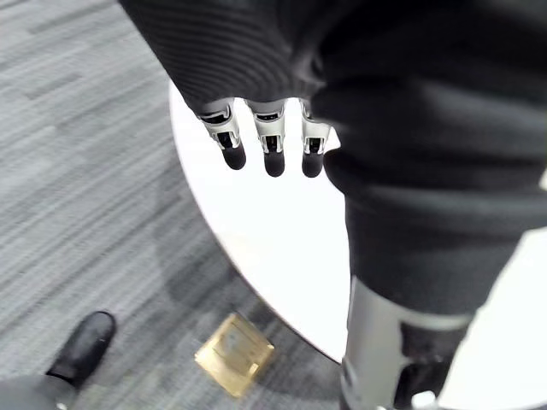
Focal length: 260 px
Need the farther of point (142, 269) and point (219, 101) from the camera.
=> point (142, 269)
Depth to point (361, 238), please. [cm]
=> 7.4
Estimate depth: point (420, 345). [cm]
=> 7.6
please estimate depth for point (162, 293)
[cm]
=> 59.1
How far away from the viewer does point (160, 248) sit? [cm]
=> 62.3
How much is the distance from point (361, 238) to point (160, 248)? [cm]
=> 63.7
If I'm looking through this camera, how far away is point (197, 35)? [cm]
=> 6.2
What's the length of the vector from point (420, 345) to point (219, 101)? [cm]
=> 10.3
